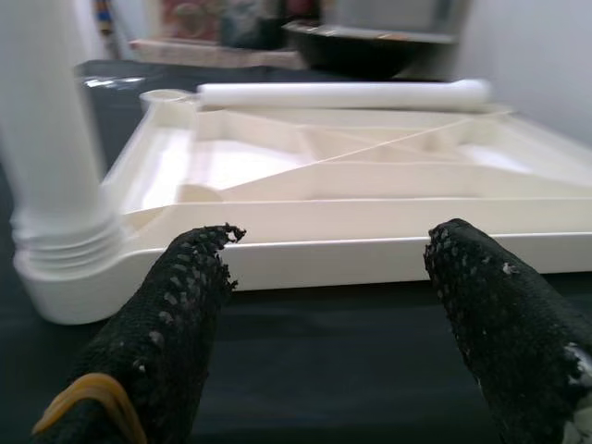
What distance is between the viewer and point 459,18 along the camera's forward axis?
2.838 feet

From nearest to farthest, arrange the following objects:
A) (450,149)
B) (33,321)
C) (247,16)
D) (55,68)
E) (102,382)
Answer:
1. (102,382)
2. (55,68)
3. (33,321)
4. (450,149)
5. (247,16)

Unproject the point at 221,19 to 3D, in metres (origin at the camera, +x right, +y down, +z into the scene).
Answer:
(-0.216, -0.576, 1.072)

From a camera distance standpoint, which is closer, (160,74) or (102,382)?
(102,382)

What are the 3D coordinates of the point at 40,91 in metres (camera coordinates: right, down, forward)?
(-0.098, -0.050, 0.143)

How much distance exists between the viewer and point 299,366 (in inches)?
7.79

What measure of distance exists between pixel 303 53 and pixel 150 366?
97.1 cm

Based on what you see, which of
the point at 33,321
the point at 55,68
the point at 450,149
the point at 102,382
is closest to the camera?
the point at 102,382

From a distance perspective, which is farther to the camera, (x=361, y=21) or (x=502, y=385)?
(x=361, y=21)

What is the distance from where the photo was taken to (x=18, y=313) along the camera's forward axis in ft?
0.69

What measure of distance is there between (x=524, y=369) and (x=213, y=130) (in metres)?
0.41

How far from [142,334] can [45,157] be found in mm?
131

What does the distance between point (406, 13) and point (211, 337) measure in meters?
0.95

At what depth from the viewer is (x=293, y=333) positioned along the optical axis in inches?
8.44

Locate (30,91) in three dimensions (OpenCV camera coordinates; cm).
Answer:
(-10.0, -4.9, 14.1)

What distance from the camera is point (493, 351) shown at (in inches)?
2.80

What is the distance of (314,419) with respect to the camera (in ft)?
0.58

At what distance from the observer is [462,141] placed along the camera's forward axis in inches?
19.14

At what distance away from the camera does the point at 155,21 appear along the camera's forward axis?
3.549 feet

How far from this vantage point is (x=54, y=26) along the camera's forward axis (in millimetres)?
140

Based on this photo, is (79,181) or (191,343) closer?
(191,343)

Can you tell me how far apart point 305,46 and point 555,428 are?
964mm
